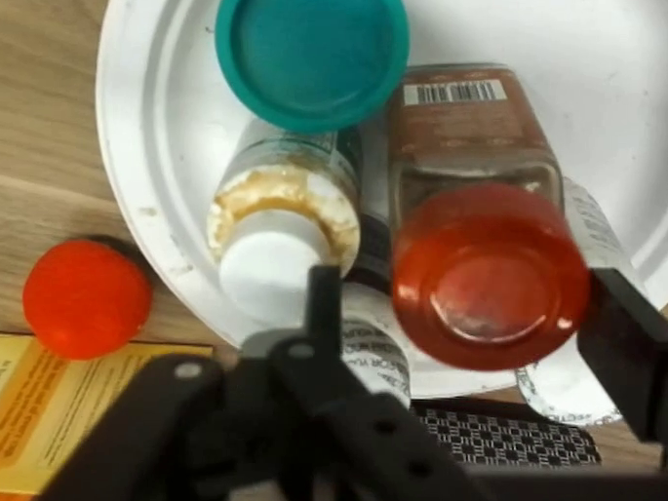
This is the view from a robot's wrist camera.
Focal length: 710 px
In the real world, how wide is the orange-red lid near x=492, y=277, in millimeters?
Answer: The width across the orange-red lid near x=492, y=277 works out to 42 millimeters.
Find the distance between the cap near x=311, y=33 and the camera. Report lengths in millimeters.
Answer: In this image, the depth of the cap near x=311, y=33 is roughly 188 millimeters.
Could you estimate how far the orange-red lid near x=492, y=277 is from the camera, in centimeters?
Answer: The camera sees the orange-red lid near x=492, y=277 at a depth of 15.4 centimeters.
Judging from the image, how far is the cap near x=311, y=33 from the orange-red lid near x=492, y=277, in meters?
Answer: Measured point to point, the cap near x=311, y=33 and the orange-red lid near x=492, y=277 are 0.080 meters apart.
